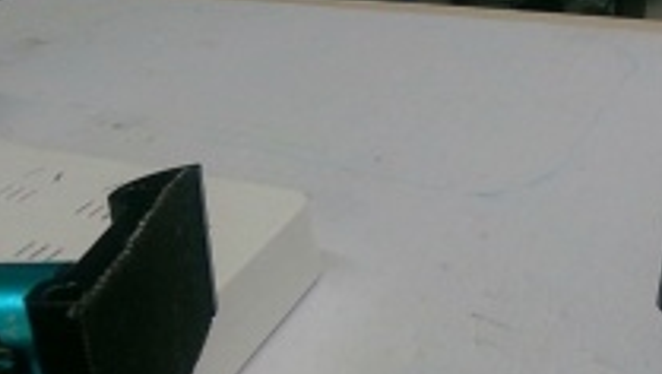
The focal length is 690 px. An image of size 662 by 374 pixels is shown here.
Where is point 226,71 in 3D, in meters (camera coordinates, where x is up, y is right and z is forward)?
(0.069, -0.062, 0.431)

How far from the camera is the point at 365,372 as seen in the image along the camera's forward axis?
0.19 meters

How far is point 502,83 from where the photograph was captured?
358 mm

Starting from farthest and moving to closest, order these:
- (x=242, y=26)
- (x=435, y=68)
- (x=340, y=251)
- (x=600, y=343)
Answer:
(x=242, y=26), (x=435, y=68), (x=340, y=251), (x=600, y=343)

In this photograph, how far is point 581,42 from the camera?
0.39 m

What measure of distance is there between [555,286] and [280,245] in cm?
8.8

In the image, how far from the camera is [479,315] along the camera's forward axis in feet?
0.68

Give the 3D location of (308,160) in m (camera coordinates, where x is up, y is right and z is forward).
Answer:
(0.012, -0.009, 0.314)

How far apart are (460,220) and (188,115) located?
183mm

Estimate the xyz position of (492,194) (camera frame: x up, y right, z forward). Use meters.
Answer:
(-0.003, 0.064, 0.267)

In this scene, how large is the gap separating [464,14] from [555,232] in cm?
26.3

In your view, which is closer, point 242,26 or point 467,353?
point 467,353

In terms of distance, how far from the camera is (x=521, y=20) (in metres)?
0.44

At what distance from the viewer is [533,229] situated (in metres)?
0.24

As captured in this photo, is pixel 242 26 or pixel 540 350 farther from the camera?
pixel 242 26

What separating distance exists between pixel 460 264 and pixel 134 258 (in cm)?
16.2

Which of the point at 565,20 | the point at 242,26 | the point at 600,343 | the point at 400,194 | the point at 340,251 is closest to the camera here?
the point at 600,343

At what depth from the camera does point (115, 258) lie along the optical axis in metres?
0.08

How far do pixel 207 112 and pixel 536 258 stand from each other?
0.696 feet

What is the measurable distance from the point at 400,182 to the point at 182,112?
0.15 meters

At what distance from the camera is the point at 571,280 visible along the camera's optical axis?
0.21m

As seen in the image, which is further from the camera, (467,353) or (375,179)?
(375,179)

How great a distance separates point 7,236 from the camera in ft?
0.77
